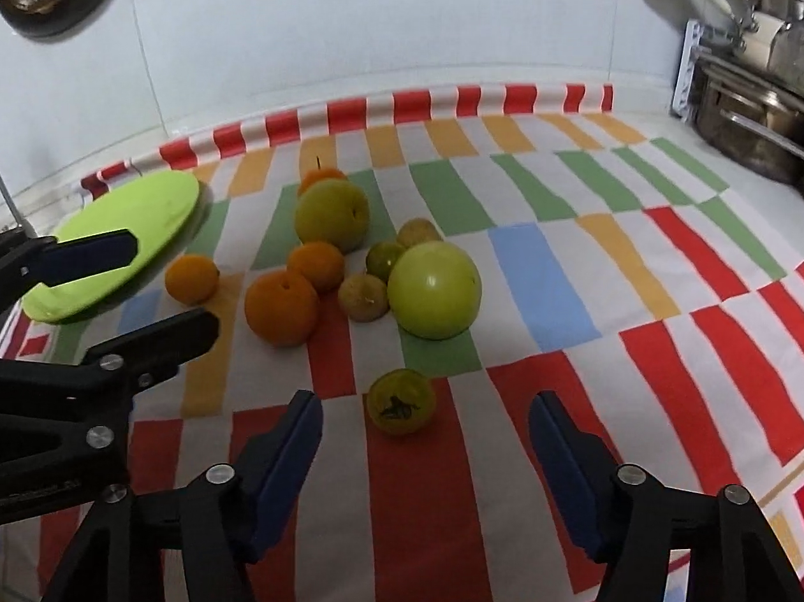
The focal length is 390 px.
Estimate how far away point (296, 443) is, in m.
0.091
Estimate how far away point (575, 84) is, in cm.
43.1
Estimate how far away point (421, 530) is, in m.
0.135
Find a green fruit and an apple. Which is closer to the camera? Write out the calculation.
Green fruit: pixel (400, 399), depth ≈ 15.4 cm
Apple: pixel (435, 287), depth ≈ 18.4 cm
Depths: 15.4 < 18.4
Answer: green fruit
